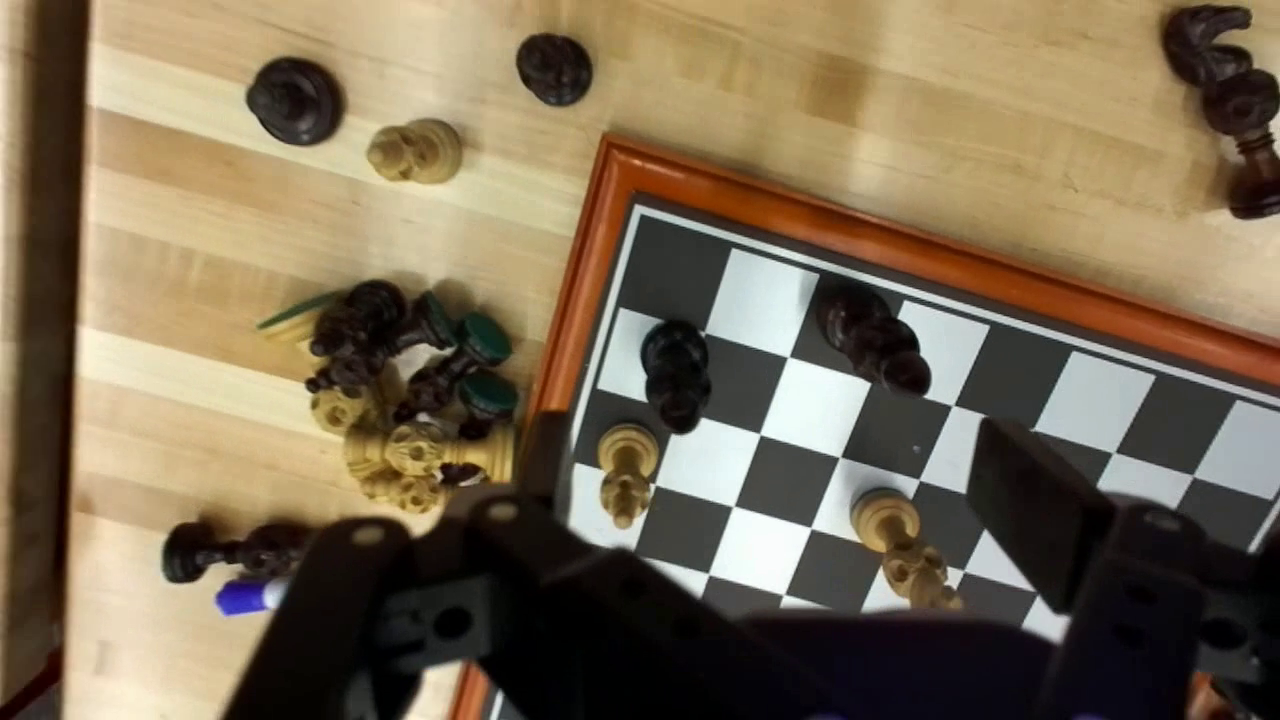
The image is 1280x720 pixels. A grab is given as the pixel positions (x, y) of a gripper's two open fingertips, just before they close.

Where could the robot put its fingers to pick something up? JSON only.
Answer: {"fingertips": [[549, 475], [703, 487]]}

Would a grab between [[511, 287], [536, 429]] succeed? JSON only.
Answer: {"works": false, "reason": "misses"}

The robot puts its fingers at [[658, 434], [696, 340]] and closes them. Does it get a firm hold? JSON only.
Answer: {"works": true}

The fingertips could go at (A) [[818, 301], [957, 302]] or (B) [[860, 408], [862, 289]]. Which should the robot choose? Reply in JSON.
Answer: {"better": "B", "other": "slips"}

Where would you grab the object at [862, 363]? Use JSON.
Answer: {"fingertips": [[811, 345], [947, 354]]}

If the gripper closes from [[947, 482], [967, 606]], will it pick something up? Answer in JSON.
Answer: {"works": false, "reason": "slips"}

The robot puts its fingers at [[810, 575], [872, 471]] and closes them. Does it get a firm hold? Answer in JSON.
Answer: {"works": false, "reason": "misses"}

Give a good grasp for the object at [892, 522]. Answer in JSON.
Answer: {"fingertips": [[867, 605], [940, 507]]}

